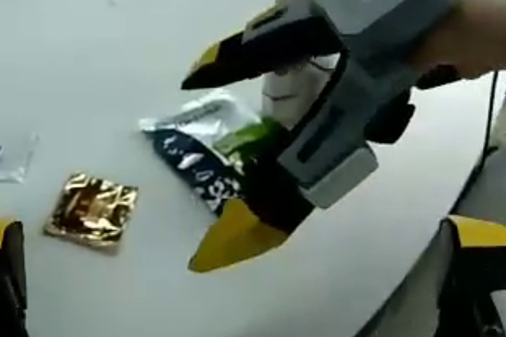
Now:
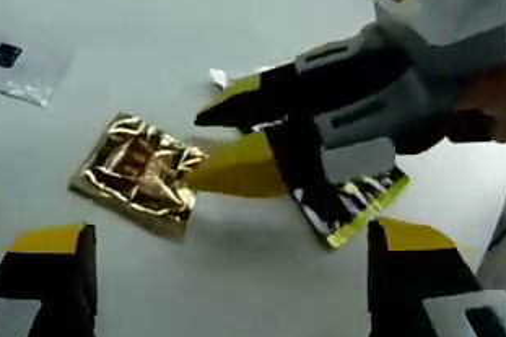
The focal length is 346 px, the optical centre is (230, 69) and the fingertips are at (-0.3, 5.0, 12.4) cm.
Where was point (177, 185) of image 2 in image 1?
[115, 216]
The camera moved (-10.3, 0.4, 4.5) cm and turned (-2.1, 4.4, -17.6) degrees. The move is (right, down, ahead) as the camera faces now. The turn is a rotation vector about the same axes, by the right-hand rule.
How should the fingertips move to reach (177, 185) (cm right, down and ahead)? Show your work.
Match in image 1: (115, 216)
Lens distortion: too large to triangulate
Depth ≈ 18.2 cm
Right of the camera ≈ -2.9 cm
Down from the camera ≈ 6.4 cm
Offset = (right, down, depth) − fingertips = (-2.9, 6.4, 18.2) − (-0.3, 5.0, 12.4) = (-2.6, 1.4, 5.8) cm
Is that point where the fingertips would close? no
